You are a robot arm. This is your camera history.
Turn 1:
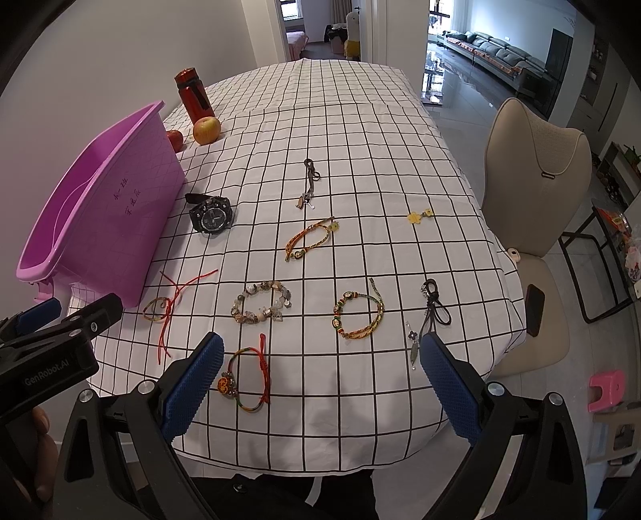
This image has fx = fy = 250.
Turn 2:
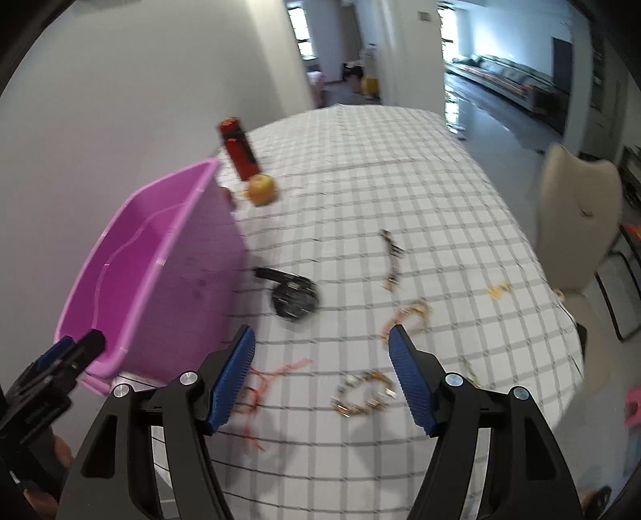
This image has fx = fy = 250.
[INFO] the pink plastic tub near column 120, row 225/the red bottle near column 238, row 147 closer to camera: pink plastic tub
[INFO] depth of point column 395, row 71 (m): 1.614
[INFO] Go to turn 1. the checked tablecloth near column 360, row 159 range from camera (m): 0.406
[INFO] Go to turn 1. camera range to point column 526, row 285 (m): 0.576
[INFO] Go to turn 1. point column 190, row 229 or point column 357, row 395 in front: point column 357, row 395
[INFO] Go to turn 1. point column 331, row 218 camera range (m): 0.345
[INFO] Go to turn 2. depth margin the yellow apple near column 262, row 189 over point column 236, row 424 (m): 0.232
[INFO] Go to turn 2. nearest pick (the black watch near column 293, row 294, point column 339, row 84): black watch near column 293, row 294
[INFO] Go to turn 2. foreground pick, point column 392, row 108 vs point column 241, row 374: point column 241, row 374
